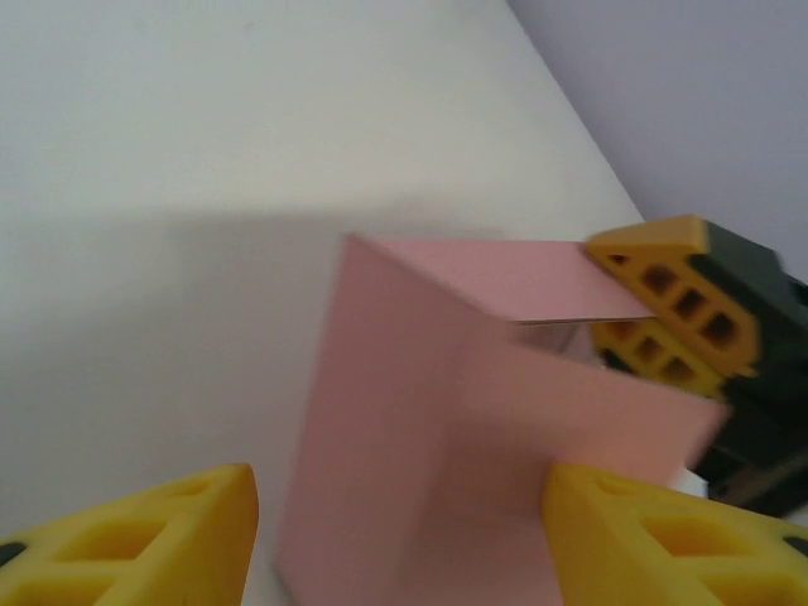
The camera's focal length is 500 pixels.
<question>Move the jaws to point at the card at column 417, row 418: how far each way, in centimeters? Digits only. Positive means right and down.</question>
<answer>[0.1, -1.4]</answer>
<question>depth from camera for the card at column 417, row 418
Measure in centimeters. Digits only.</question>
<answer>9.0</answer>
